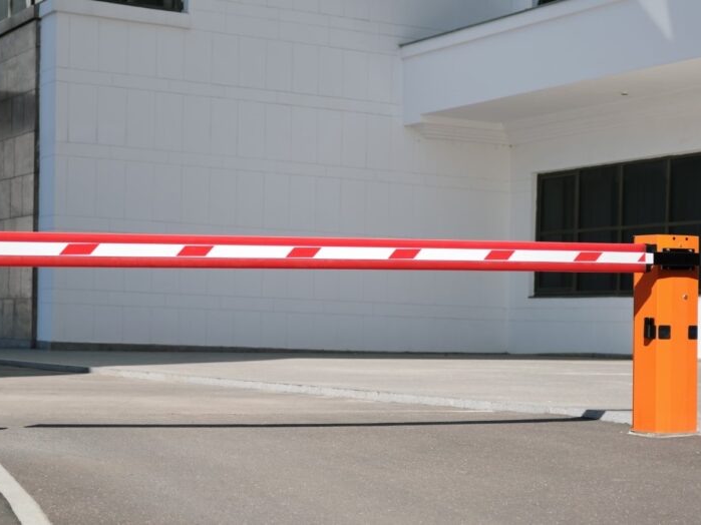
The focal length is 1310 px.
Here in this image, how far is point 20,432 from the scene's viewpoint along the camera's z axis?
851 centimetres

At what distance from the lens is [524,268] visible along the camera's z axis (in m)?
8.80

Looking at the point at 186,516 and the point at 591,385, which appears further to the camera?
the point at 591,385

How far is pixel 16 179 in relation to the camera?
24.5 m

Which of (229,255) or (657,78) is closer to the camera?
(229,255)

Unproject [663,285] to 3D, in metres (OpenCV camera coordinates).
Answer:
(2.10, 0.15, 8.90)

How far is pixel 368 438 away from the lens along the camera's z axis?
874 cm

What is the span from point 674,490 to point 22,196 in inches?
758

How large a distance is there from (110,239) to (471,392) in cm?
560

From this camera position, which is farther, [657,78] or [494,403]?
[657,78]

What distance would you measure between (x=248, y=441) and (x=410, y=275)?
18.3 m

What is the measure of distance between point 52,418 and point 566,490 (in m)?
4.44

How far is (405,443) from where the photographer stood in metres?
8.48

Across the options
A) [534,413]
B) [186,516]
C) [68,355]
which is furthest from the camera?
[68,355]

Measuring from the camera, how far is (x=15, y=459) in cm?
709

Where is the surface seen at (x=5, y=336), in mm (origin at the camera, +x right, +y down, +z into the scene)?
(-6587, 1408, 24909)

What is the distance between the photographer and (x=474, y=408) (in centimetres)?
1134

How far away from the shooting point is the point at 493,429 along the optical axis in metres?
9.44

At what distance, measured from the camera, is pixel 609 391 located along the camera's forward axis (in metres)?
13.1

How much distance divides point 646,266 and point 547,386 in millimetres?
5276

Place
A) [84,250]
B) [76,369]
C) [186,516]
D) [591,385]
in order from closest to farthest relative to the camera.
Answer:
[186,516], [84,250], [591,385], [76,369]

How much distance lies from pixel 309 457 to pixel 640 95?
17.3 m

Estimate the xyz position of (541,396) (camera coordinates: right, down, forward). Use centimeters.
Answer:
(176, 124, 1224)
